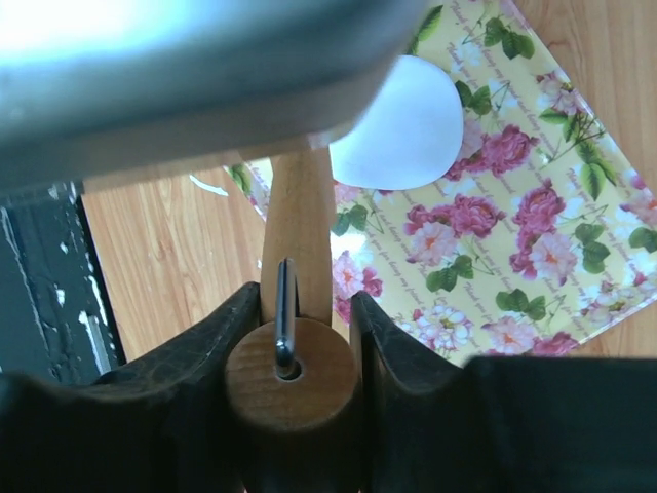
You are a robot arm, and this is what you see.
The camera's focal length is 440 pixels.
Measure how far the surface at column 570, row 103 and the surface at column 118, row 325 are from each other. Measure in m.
~0.375 meters.
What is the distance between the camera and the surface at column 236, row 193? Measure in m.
~0.330 meters.
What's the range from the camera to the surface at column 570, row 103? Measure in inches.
~10.9 inches.
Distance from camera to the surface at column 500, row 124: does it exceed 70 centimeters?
No.
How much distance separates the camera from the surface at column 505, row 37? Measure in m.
~0.280 meters.
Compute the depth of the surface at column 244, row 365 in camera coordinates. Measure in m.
~0.096 meters.
